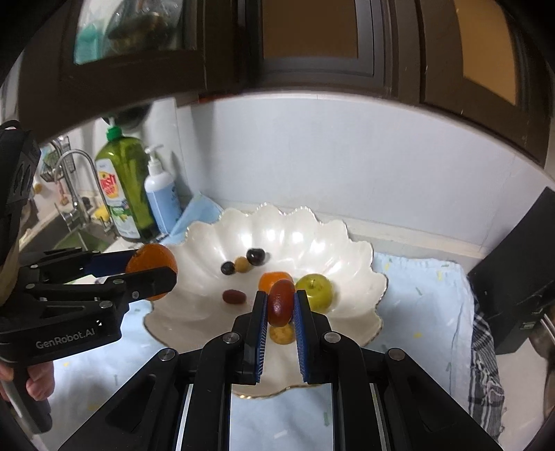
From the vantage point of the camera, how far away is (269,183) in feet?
1.131

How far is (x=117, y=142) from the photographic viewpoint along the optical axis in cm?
28.1

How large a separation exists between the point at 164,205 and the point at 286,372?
345mm

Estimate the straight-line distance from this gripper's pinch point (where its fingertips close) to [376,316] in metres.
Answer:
0.113

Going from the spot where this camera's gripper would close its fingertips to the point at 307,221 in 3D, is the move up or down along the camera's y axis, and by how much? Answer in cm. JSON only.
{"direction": "up", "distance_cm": 6.3}

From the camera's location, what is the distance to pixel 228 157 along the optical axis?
1.101 feet

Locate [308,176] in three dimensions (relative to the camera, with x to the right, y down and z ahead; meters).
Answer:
(0.042, -0.095, 0.316)

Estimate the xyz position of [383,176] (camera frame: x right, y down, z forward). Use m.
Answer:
(0.149, -0.091, 0.276)

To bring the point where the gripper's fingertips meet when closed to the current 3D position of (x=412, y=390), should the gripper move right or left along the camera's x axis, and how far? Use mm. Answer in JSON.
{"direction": "right", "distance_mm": 41}

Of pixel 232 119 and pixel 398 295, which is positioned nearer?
pixel 398 295

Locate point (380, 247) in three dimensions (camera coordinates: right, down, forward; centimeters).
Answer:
(16.5, 1.5, 32.8)

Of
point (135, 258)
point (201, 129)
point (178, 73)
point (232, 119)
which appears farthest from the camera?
point (201, 129)

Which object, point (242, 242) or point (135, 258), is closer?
point (135, 258)

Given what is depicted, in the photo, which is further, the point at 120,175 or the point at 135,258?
the point at 120,175

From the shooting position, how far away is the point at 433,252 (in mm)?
296

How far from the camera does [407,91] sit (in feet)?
0.768

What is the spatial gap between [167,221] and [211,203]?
0.319ft

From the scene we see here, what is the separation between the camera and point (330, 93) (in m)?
0.251

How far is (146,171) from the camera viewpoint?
341 millimetres

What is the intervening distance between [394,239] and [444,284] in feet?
0.372

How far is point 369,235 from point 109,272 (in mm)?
346

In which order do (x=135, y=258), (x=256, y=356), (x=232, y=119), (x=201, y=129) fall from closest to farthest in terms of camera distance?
(x=256, y=356) → (x=135, y=258) → (x=232, y=119) → (x=201, y=129)

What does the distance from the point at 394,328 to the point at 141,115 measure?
580mm

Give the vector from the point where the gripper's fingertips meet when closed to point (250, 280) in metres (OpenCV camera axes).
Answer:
(-0.044, 0.023, 0.172)

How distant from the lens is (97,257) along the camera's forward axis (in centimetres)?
12.0

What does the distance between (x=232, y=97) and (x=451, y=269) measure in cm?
43.5

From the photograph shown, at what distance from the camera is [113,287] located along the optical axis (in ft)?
0.281
